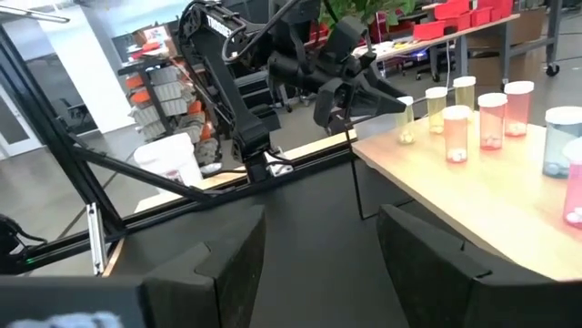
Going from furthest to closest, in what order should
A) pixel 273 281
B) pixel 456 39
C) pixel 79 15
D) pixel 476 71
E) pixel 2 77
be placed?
pixel 79 15 → pixel 476 71 → pixel 456 39 → pixel 2 77 → pixel 273 281

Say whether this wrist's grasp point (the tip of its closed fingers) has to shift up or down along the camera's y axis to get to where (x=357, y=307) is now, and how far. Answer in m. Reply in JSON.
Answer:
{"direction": "down", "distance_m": 0.162}

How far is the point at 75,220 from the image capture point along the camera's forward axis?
2.855 meters

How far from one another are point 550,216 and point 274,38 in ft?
1.225

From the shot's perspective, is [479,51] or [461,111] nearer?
[461,111]

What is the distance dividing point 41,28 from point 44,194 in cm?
230.6

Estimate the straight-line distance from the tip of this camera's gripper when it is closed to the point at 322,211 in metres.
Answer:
0.478

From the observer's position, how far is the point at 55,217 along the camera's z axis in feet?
9.884

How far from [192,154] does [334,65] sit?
227.3 cm

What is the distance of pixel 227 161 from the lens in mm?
3309

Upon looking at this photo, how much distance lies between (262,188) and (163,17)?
467.6 cm

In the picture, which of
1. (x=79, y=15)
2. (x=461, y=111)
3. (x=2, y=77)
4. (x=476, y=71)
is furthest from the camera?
(x=79, y=15)

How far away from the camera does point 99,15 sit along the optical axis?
13.801ft

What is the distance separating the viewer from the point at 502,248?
0.733 feet

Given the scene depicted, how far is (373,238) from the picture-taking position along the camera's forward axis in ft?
1.568

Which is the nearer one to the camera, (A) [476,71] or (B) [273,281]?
(B) [273,281]

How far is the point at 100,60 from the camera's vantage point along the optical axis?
14.039 ft

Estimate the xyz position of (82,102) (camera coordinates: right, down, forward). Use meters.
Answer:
(-3.223, -0.972, 4.473)

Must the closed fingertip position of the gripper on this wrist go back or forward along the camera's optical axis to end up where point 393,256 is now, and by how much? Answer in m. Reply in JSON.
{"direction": "back", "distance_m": 0.018}

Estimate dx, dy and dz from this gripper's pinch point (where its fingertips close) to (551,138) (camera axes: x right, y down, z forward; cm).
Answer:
(22.4, -4.3, 15.4)

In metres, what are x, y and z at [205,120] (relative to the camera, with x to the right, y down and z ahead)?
(-0.932, -0.483, 3.145)

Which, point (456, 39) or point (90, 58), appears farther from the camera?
point (90, 58)

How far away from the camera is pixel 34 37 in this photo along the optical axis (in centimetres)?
409.1

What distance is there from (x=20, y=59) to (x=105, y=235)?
0.384 metres

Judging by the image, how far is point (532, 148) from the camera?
32.7cm

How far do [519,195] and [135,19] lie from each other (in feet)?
17.259

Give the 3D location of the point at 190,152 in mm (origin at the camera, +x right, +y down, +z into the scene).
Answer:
(-853, -112, 2465)
